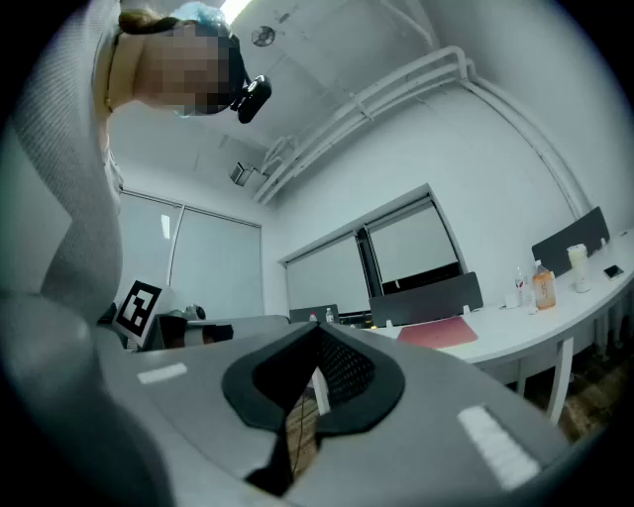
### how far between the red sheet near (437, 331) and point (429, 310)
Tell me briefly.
0.23 m or so.

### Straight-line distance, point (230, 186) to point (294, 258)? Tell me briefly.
About 1.52 m.

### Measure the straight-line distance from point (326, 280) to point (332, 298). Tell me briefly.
0.22 m

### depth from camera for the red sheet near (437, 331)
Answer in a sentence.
It's about 0.62 m away.

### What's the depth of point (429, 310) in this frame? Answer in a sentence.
The depth is 0.83 m.

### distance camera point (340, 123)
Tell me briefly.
Depth: 1.37 m.

